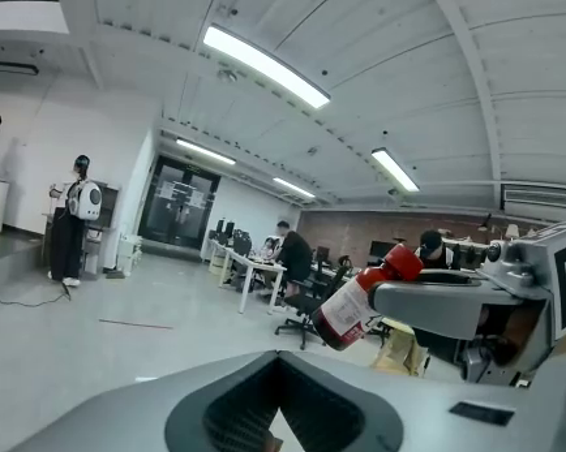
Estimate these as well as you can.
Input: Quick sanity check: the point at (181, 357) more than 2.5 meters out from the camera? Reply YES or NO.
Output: NO
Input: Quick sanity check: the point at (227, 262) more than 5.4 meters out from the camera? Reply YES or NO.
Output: NO
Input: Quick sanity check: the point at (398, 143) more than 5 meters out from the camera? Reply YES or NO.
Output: NO
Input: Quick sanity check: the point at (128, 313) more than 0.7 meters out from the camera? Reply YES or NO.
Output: YES
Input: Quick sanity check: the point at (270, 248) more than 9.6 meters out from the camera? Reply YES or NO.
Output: NO
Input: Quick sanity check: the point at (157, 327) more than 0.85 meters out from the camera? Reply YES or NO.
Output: YES
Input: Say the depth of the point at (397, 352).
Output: Approximately 1.51 meters.
